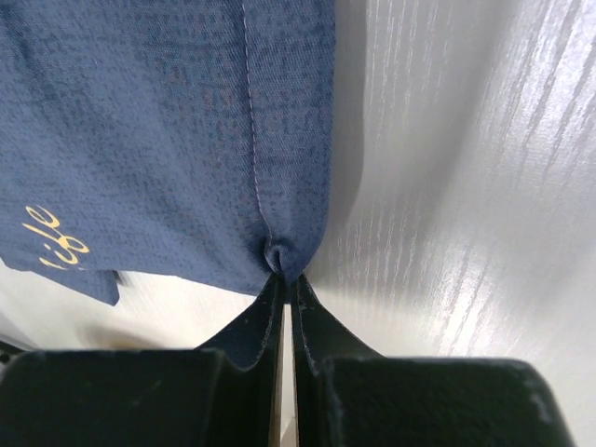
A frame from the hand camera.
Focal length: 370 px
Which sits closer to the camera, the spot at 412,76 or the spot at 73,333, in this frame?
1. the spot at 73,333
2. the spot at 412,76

2

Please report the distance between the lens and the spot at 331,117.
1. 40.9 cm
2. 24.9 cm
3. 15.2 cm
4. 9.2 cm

4

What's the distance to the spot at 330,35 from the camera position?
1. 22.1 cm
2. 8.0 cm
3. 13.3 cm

2

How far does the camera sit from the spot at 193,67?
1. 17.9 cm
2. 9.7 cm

2

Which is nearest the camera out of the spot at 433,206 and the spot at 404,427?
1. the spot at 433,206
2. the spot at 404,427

2

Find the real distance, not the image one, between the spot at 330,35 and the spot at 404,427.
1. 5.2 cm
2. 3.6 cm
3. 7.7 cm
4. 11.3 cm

3

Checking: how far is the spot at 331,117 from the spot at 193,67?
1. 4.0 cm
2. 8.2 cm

1

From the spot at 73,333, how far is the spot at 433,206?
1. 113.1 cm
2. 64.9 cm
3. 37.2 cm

3

